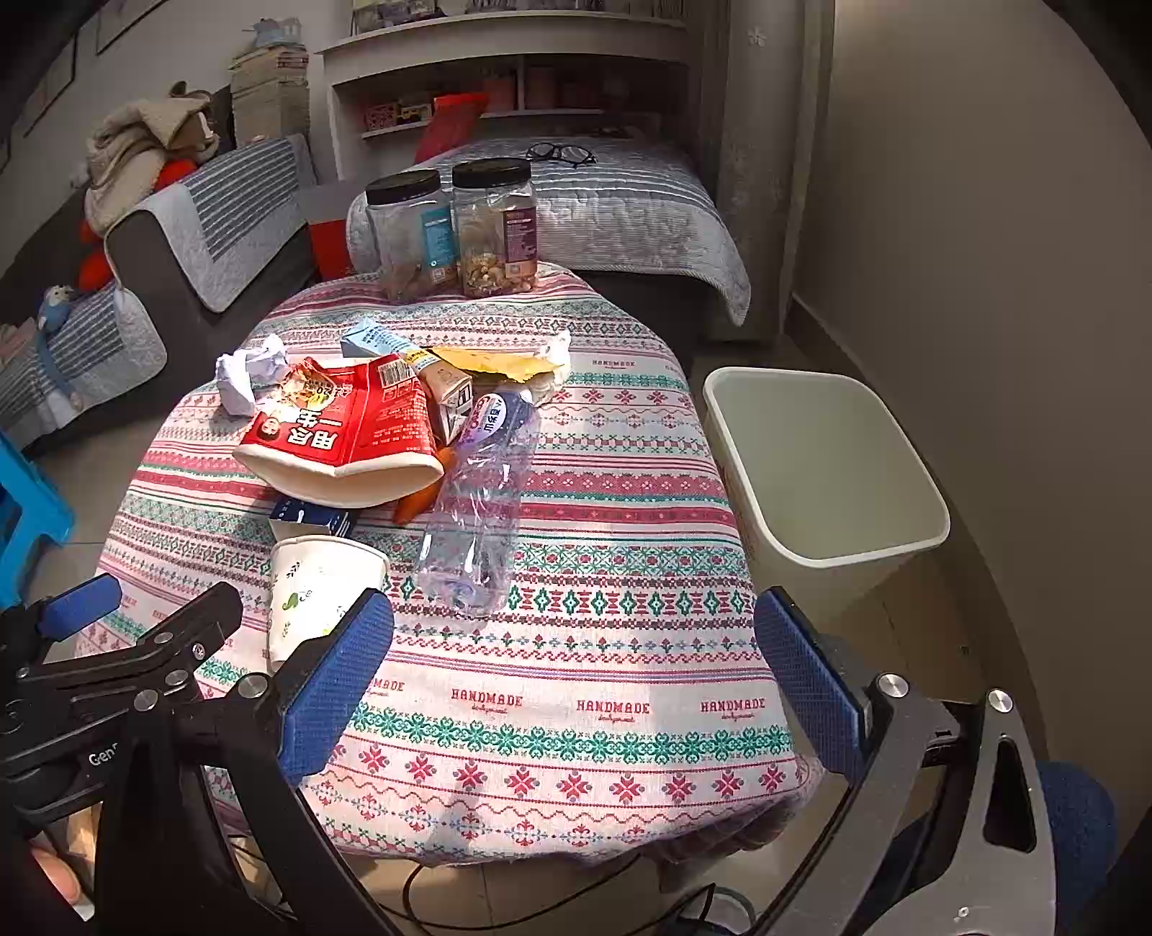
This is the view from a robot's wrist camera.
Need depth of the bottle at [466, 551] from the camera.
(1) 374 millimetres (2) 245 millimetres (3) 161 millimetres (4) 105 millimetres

2

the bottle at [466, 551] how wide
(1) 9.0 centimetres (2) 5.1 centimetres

2

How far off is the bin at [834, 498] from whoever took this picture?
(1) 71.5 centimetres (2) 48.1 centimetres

2

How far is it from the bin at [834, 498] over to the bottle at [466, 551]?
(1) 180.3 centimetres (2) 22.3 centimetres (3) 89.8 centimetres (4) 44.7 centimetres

4

